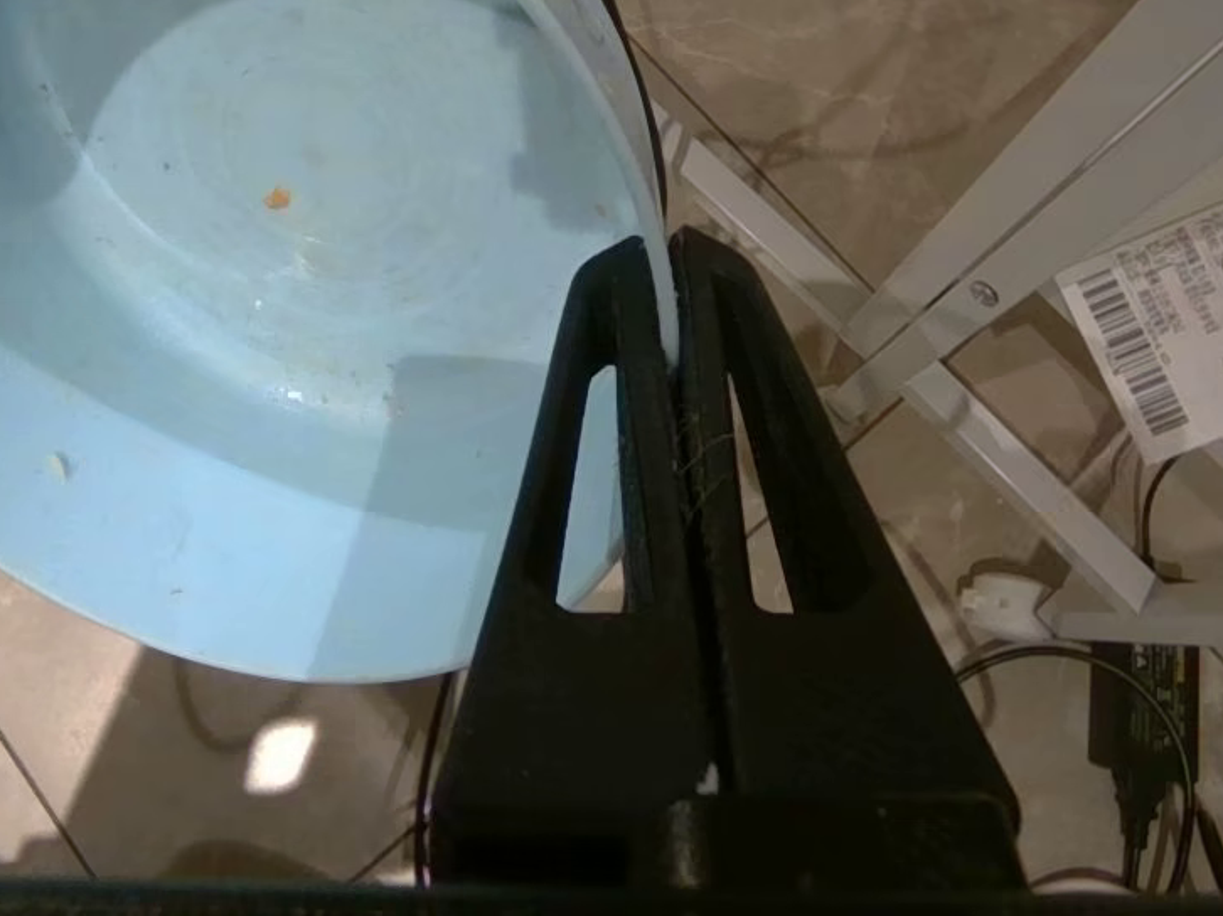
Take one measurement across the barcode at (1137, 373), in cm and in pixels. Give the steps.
Physical span ≈ 6.7 cm
Edges: (1090, 276), (1166, 432)
Span in the image = √((1166 - 1090)² + (432 - 276)²) = 174 px
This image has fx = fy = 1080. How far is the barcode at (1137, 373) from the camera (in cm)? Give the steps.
Depth = focal length · physical span / span in the image = 1080 · 6.7 / 174 = 41.6 cm
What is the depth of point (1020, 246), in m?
0.380
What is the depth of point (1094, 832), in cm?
65.1
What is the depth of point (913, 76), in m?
0.776
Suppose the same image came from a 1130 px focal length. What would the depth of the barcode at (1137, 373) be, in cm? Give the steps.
Depth = focal length · physical span / span in the image = 1130 · 6.7 / 174 = 43.5 cm
